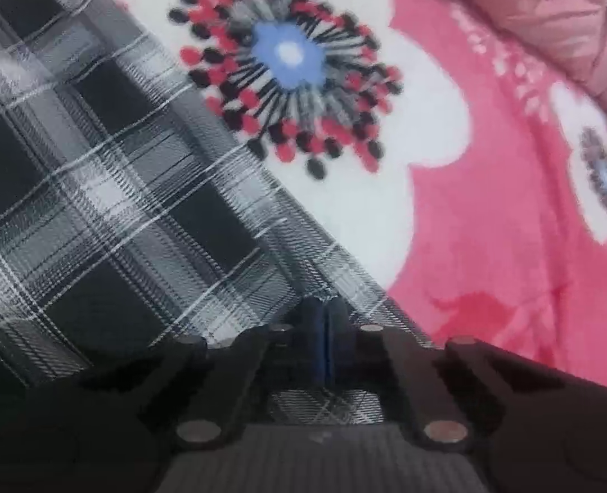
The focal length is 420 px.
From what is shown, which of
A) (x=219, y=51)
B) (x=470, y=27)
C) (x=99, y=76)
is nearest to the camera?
(x=99, y=76)

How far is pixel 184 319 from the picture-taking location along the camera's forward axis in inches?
4.86

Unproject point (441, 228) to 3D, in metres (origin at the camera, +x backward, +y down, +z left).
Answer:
(-0.198, -0.008, -0.067)

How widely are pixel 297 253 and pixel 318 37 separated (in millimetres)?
120

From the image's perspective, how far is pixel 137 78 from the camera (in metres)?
0.142

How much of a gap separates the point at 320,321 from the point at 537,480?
7.7cm

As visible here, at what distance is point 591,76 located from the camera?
378mm

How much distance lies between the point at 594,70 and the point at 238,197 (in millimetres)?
455

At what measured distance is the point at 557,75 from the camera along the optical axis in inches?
14.66

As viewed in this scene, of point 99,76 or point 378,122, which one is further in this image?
point 378,122

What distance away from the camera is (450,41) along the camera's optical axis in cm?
26.8

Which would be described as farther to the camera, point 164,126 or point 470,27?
point 470,27

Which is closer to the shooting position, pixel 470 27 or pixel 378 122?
pixel 378 122

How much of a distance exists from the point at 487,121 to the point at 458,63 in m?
0.047

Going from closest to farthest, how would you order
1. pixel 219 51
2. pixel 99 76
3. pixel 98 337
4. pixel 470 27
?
pixel 98 337 < pixel 99 76 < pixel 219 51 < pixel 470 27

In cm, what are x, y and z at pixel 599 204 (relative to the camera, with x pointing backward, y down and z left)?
(-32.8, -3.7, -28.0)

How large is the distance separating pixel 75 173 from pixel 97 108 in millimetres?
27

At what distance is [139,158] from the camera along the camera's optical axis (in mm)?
132

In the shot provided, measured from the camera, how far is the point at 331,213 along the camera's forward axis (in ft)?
0.550

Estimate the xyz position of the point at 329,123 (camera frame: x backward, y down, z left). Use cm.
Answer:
(-18.3, -5.5, -1.1)

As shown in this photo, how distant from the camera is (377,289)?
167 millimetres

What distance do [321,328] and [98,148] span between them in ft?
0.298

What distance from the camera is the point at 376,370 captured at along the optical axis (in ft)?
0.305
